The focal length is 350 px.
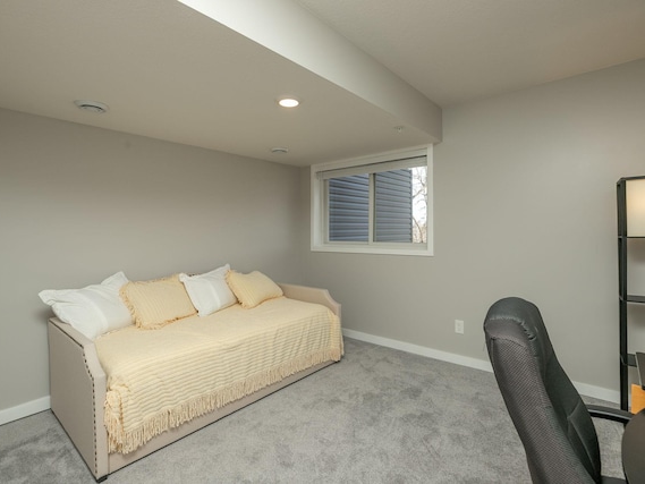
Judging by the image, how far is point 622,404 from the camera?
2.31 metres

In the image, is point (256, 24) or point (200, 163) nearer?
point (256, 24)

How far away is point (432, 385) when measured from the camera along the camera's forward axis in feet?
9.21

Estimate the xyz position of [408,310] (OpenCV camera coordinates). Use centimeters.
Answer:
(87, 69, 358)

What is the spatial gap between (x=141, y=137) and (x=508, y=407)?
3.19 meters

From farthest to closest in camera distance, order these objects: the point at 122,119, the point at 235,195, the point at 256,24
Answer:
the point at 235,195 → the point at 122,119 → the point at 256,24

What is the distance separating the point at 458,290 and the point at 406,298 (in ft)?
1.75

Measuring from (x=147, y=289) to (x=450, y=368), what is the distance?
267 centimetres

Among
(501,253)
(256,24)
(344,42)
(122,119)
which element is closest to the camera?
(256,24)

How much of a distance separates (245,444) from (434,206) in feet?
8.35

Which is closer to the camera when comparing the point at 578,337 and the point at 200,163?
the point at 578,337

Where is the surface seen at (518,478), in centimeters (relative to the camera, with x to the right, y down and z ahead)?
(97, 117, 177)

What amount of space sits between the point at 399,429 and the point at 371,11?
241 cm

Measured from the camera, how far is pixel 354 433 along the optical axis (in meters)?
2.15

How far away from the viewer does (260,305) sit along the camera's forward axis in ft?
10.7

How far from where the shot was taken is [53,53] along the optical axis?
5.17 ft

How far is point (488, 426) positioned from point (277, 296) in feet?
6.81

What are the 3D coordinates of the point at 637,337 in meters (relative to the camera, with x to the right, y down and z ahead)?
(2.15, 0.65, 2.47)

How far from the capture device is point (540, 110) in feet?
9.18

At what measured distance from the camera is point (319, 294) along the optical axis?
3388mm

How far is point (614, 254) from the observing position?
2.54 meters

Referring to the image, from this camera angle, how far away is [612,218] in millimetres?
2545

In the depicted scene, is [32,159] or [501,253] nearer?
[32,159]
